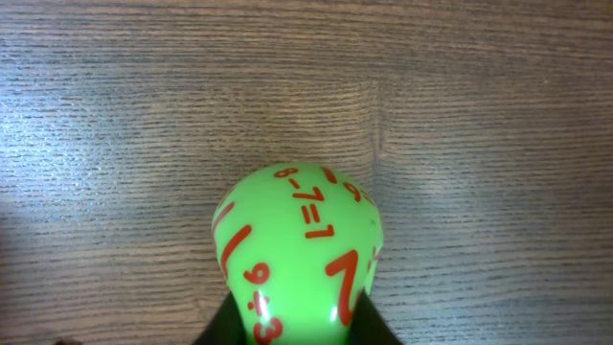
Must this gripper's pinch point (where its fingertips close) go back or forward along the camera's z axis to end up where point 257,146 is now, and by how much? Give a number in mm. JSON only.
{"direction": "forward", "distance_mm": 34}

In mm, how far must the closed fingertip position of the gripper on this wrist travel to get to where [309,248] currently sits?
29

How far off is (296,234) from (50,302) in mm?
119

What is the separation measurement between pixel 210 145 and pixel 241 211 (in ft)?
0.182

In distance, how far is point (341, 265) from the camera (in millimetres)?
72

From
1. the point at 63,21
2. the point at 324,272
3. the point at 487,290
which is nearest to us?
the point at 324,272

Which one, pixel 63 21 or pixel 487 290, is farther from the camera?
pixel 487 290

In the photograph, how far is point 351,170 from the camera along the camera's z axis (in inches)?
5.23

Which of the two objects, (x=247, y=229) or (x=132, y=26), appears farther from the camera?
(x=132, y=26)

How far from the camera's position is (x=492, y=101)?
0.138 m

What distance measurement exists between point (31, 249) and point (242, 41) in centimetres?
11.9

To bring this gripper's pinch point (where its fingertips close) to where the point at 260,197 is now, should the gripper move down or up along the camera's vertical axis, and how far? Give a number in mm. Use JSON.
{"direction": "up", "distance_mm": 28}

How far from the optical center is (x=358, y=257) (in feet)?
0.248

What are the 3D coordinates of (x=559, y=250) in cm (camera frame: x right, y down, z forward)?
(12.0, 3.7, 14.4)

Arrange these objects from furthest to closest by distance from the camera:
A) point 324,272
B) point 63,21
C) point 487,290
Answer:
point 487,290, point 63,21, point 324,272

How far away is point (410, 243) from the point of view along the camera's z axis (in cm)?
13.7

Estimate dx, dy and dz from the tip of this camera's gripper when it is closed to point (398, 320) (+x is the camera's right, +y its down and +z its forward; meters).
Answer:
(0.043, 0.032, 0.043)

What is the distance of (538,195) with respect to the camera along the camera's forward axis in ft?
0.465

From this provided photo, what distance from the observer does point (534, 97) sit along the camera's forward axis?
13.9cm

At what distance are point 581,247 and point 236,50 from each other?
181mm

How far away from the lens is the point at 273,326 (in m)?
0.066

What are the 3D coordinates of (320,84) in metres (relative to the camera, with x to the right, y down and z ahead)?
(0.007, -0.036, 0.130)

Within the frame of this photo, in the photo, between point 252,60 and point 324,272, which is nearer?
point 324,272

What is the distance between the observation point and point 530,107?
139 millimetres

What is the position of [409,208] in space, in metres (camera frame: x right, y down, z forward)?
(0.046, 0.016, 0.136)

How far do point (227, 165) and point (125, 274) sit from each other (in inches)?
2.40
